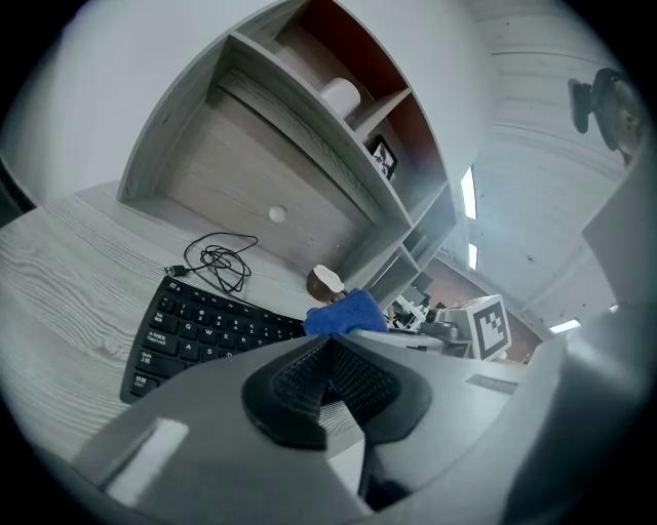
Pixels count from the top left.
farther one between the spot at [268, 269] and the spot at [315, 219]: the spot at [315, 219]
sensor-to-spot at [306, 207] distance: 43.2 centimetres
measured depth of the spot at [271, 235]: 43.1 centimetres
camera depth of the spot at [260, 273]: 32.2 centimetres
range to the spot at [380, 187]: 36.2 centimetres
